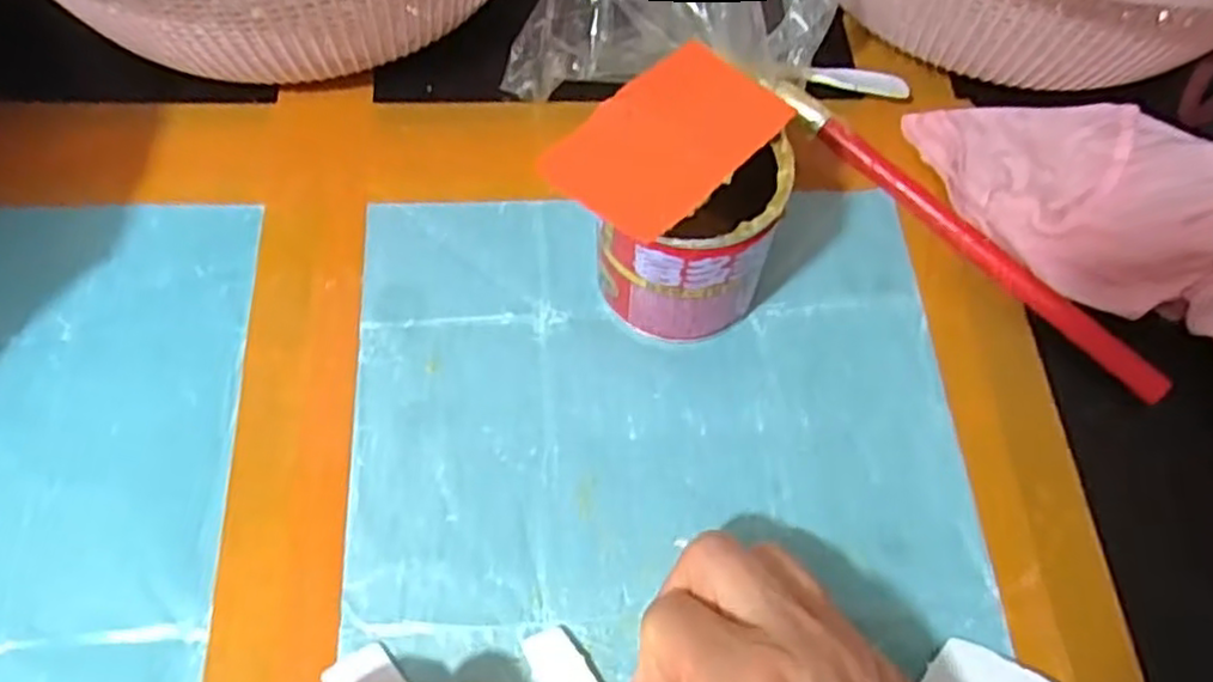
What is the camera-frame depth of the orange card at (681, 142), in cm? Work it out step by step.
Edge pixels: (587, 210), (738, 69)
Actual size across the line of sight ≈ 6.8 cm
Apparent size = √((738 - 587)² + (210 - 69)²) = 207 px
Focal length ≈ 820 px
Distance = focal length · actual size / apparent size = 820 · 6.8 / 207 = 26.9 cm
